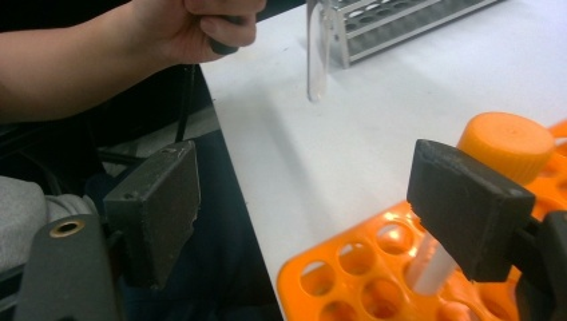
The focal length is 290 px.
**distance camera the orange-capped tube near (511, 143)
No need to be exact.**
8 centimetres

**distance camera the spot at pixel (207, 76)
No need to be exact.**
45 centimetres

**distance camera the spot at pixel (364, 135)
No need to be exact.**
28 centimetres

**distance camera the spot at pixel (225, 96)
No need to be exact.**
40 centimetres

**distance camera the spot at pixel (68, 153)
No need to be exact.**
45 centimetres

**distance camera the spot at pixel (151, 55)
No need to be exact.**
27 centimetres

